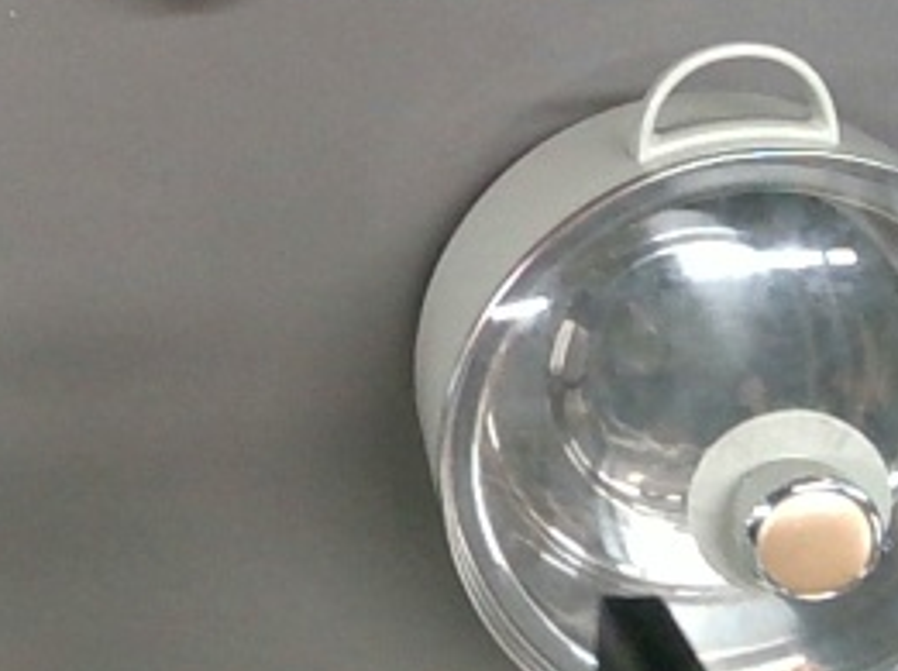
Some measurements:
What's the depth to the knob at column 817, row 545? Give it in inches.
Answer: Approximately 17 in
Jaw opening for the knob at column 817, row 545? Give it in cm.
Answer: Approximately 4 cm
